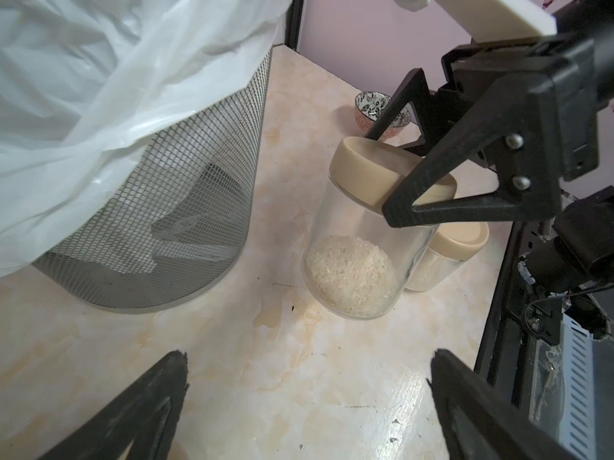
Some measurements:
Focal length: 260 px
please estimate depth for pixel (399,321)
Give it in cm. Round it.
31 centimetres
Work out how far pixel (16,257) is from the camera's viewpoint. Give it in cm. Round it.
11 centimetres
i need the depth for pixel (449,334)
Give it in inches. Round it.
13 inches
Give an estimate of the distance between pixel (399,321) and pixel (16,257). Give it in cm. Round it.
33 centimetres
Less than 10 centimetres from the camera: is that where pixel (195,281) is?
nope
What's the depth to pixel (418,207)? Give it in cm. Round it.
13 centimetres
